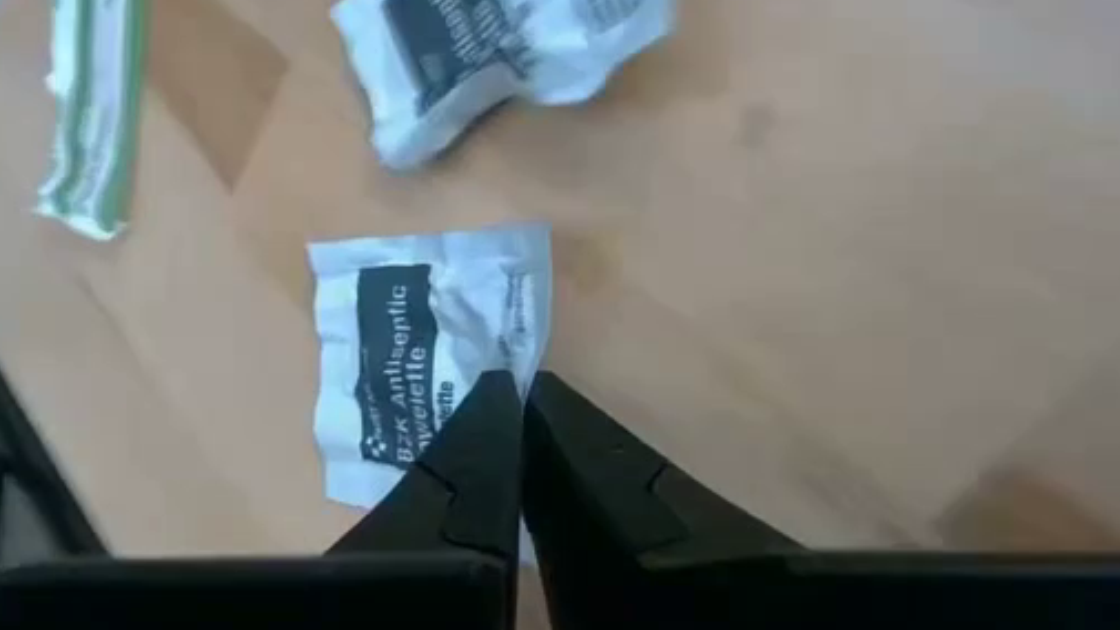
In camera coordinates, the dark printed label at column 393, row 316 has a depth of 12 centimetres.
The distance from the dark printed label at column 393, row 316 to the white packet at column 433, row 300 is 1 centimetre.
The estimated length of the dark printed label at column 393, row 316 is 3 centimetres.
